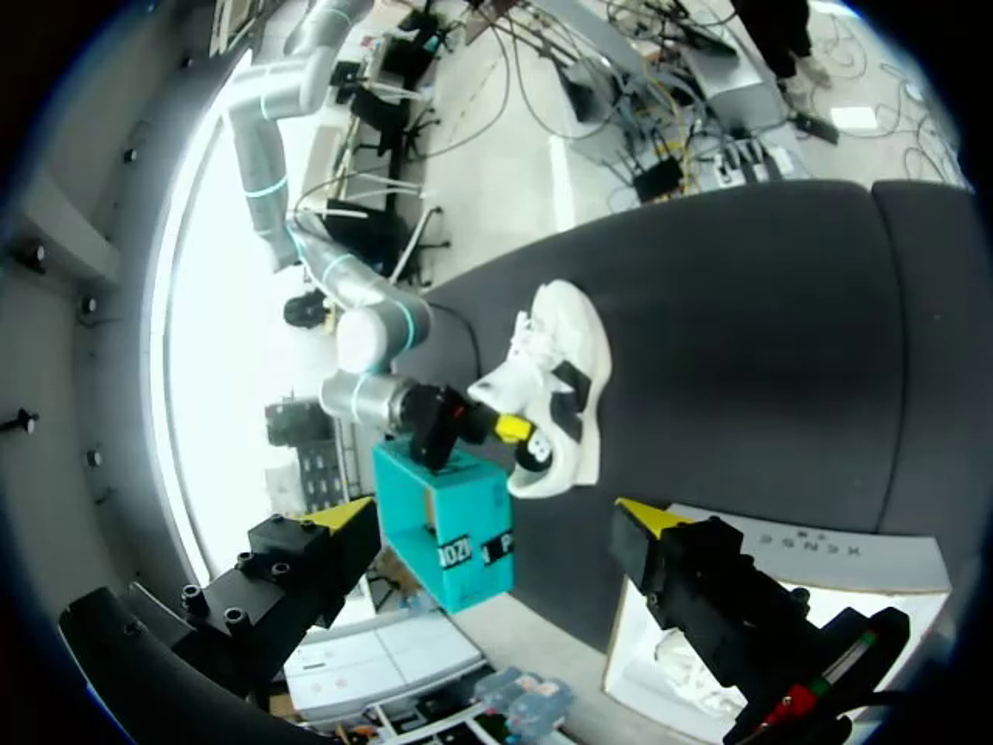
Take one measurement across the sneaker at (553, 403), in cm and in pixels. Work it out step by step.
True size ~ 25.0 cm
Endpoints: (517, 317), (588, 484)
Size in the image = sqrt((588 - 517)**2 + (484 - 317)**2) = 181 px
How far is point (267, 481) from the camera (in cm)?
228.9
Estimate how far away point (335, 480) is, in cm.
261.1
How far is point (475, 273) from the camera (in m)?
0.652
